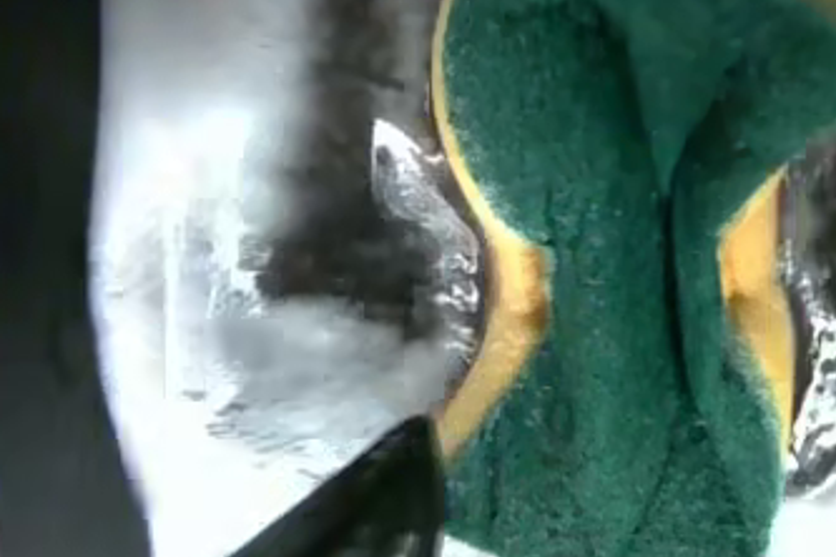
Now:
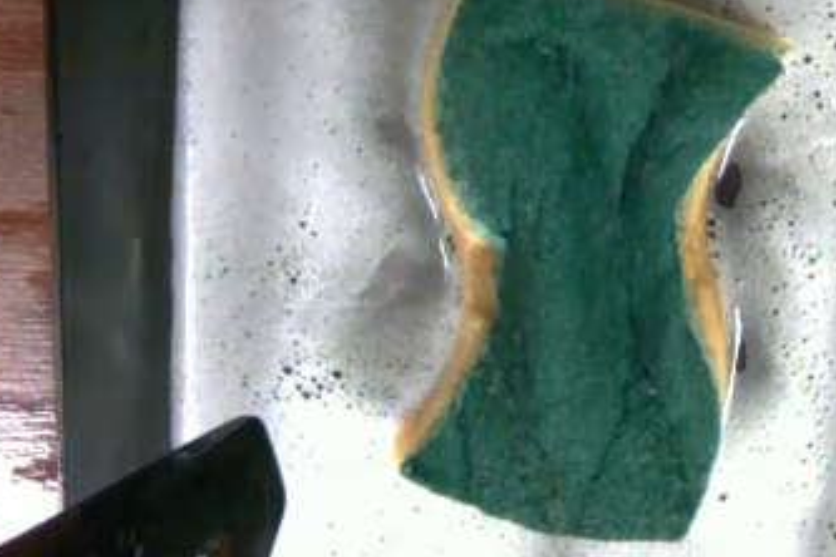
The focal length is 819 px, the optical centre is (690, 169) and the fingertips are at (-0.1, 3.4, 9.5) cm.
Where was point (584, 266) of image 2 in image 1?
[630, 287]
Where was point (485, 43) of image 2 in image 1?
[502, 13]
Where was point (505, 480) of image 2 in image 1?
[532, 531]
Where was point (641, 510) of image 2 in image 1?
out of view
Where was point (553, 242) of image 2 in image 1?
[597, 262]
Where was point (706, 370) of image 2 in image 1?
[758, 411]
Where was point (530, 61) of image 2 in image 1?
[563, 33]
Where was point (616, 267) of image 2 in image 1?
[661, 281]
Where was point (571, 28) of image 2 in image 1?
out of view
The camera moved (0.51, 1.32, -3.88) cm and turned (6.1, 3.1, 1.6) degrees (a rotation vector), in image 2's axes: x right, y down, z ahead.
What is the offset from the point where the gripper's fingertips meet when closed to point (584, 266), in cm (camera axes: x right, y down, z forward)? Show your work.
Same point in image 1: (630, 287)
Lens distortion: small
Corrected for the turn = (630, 287) rotated by (-6.1, -3.1, -1.6) degrees = (588, 381)
Disparity in y = 381 - 266 = 115 px
Pixels from centre = 381 - 169 = 212 px
Depth = (focal length * move down - pixels from centre * move ahead) / disparity = (819 * 1.32 - 212 * (-3.88)) / 115 = (1081.08 - (-822.56)) / 115 = 1903.64 / 115 = 16.6 cm
Right of the camera = (x - centre x) * depth / focal length = (584 - 690) * 16.6 / 819 = -2.1 cm
Down from the camera = (y - centre y) * depth / focal length = (266 - 169) * 16.6 / 819 = 2.0 cm
Offset = (right, down, depth) - fingertips = (-2.1, 2.0, 16.6) - (-0.1, 3.4, 9.5) = (-2.0, -1.4, 7.1) cm
Is that point where the fingertips would close? no
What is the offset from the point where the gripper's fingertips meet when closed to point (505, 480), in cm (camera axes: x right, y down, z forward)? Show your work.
Same point in image 1: (532, 531)
Lens distortion: small
Corrected for the turn = (532, 531) rotated by (-6.1, -3.1, -1.6) degrees = (487, 651)
Disparity in y = 651 - 480 = 171 px
Pixels from centre = 651 - 169 = 482 px
Depth = (focal length * move down - pixels from centre * move ahead) / disparity = (819 * 1.32 - 482 * (-3.88)) / 171 = (1081.08 - (-1870.16)) / 171 = 2951.24 / 171 = 17.3 cm
Right of the camera = (x - centre x) * depth / focal length = (505 - 690) * 17.3 / 819 = -3.9 cm
Down from the camera = (y - centre y) * depth / focal length = (480 - 169) * 17.3 / 819 = 6.6 cm
Offset = (right, down, depth) - fingertips = (-3.9, 6.6, 17.3) - (-0.1, 3.4, 9.5) = (-3.8, 3.2, 7.8) cm
Is that point where the fingertips would close? no
